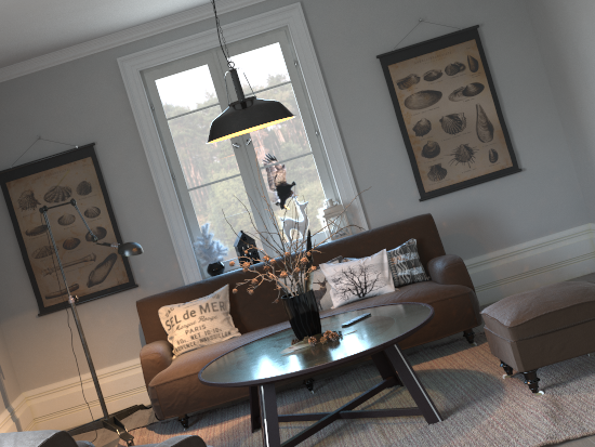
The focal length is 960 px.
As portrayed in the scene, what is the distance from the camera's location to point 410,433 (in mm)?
4750

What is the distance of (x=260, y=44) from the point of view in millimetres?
7206

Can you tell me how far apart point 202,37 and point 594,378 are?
12.5ft

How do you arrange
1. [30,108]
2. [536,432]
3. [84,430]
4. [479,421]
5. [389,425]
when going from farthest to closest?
[30,108] > [84,430] > [389,425] > [479,421] > [536,432]

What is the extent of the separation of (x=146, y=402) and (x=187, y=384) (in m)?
1.41

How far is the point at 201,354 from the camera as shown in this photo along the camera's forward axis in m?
6.06

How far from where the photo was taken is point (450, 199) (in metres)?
7.32

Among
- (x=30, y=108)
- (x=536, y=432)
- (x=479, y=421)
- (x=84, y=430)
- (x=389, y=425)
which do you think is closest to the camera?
(x=536, y=432)

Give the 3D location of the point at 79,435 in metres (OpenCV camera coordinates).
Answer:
(-1.56, 1.52, 6.82)

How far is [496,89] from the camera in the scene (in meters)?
7.30

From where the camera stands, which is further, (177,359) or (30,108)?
(30,108)

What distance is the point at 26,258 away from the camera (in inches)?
279

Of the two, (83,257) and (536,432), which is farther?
(83,257)

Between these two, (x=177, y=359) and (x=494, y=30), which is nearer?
(x=177, y=359)

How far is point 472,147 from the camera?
7.27 metres

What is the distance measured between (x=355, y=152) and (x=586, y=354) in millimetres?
2587

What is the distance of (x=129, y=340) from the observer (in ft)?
23.6

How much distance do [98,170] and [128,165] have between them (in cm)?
22

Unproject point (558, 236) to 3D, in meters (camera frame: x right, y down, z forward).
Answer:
(1.93, 0.09, 7.37)

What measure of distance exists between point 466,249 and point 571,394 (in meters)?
2.75

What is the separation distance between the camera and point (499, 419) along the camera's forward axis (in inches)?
181

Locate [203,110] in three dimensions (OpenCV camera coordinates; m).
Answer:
(-0.71, -0.85, 7.21)

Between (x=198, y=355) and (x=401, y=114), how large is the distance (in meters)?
2.46
